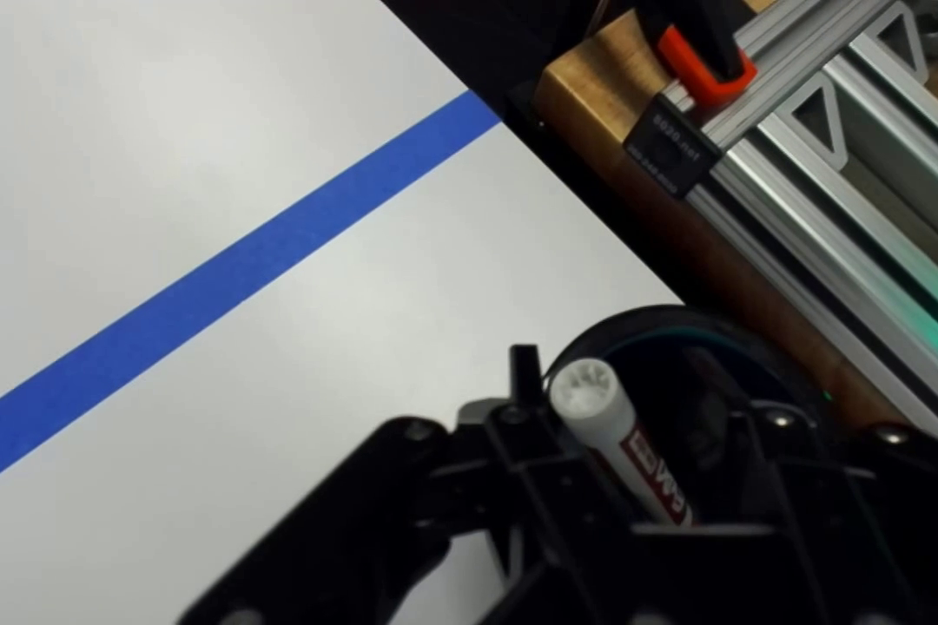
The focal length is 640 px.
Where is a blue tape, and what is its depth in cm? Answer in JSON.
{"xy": [59, 393], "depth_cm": 23.9}
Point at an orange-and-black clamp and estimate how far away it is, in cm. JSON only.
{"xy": [708, 66], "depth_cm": 26.1}
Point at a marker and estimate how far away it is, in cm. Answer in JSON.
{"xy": [588, 398], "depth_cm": 16.8}
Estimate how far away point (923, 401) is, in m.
0.265
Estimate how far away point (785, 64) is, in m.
0.284
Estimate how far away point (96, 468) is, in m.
0.234
